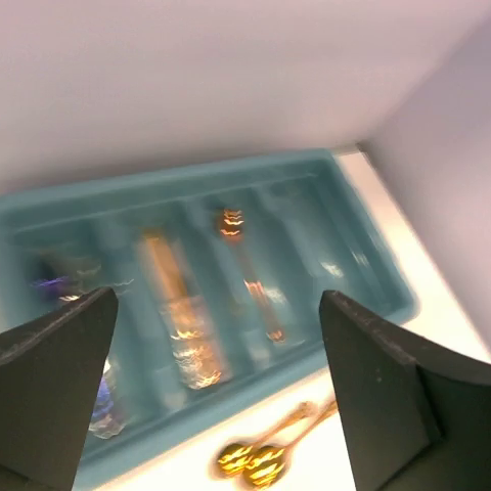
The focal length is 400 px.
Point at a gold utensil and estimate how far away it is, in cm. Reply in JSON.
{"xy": [230, 462], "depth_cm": 46.2}
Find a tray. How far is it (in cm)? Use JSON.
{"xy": [294, 225], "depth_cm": 56.3}
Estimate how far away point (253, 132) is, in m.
0.622
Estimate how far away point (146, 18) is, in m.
0.349
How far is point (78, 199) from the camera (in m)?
0.455
